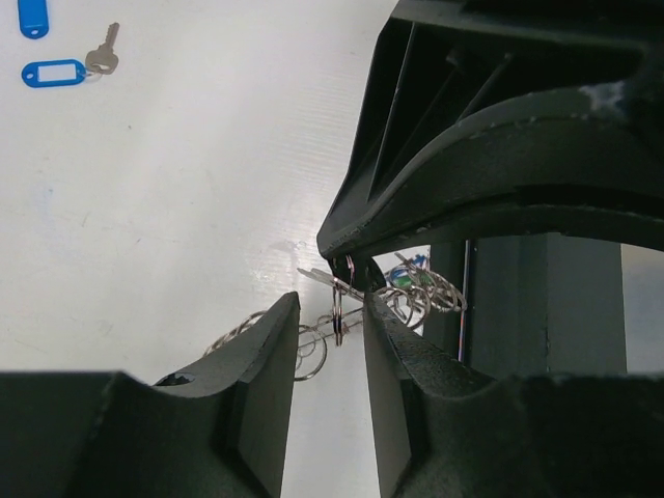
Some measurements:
(1) If the gripper pushed the blue tag at <67, 72> sideways away from itself, which way would the blue tag at <67, 72> slide, right or left, from the camera's view?
Solution: left
(2) Was the camera aimed too far left to have the blue tag at <67, 72> centred?
Solution: no
(3) Which way should the gripper drift, right or left, to steer clear of the small silver key at <102, 61>?
Solution: right
